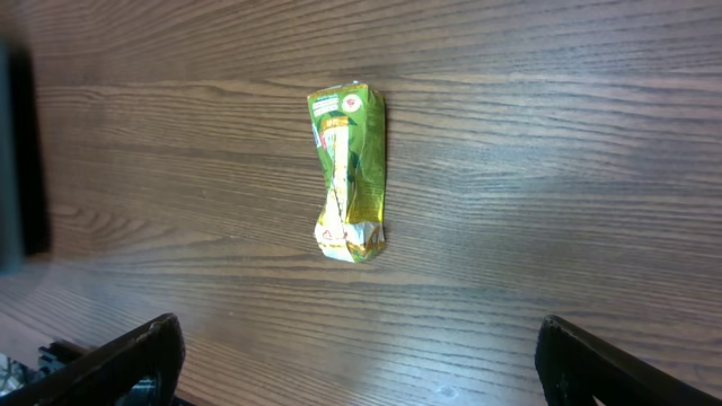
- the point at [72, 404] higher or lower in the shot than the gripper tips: lower
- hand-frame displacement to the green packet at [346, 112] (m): 0.01 to the left / 0.02 up / 0.21 forward
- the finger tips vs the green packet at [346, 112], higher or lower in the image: lower
